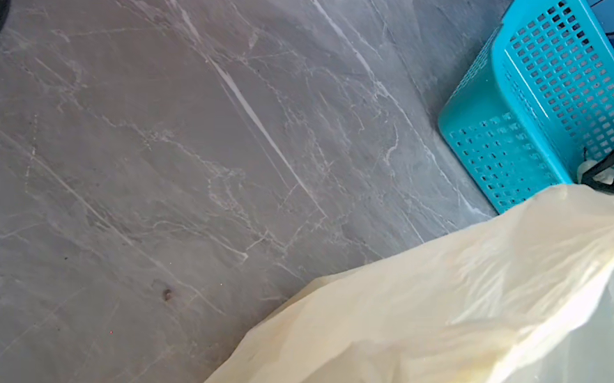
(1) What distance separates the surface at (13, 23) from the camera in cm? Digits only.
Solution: 29.3
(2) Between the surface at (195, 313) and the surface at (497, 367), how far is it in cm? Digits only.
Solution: 23.0
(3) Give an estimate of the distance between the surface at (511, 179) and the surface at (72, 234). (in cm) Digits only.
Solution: 33.8
